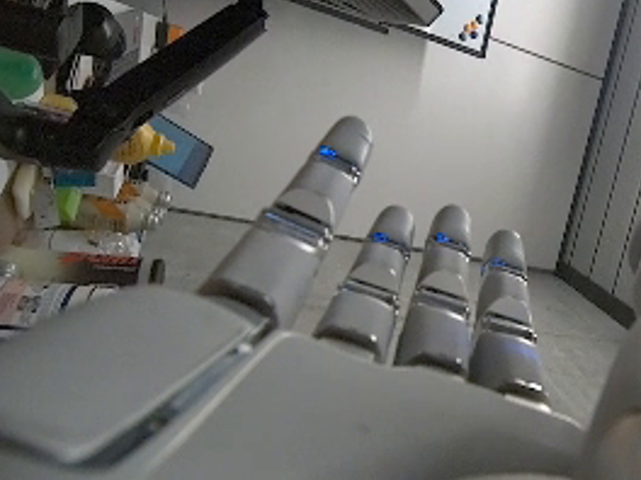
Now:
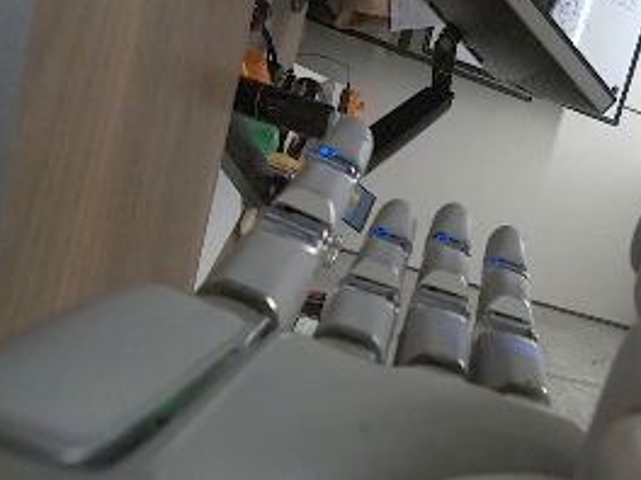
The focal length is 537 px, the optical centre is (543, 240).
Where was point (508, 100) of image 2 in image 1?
[364, 33]
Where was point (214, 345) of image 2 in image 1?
on the gripper
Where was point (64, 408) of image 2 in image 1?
on the gripper
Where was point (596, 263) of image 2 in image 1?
[474, 203]
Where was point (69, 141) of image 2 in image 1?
out of view
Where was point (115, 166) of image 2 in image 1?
out of view
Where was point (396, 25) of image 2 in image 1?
out of view
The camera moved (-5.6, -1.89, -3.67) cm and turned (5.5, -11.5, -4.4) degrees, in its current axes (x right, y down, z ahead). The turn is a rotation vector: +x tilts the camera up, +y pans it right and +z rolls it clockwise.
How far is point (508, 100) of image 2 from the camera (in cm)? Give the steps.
Match in image 1: (364, 33)
Lens distortion: small, but non-square pixels can throw off triangulation
Depth: about 212.7 cm
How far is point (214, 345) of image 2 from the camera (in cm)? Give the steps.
Match in image 1: it moves with the camera, so can't triangulate
Depth: about 6.5 cm
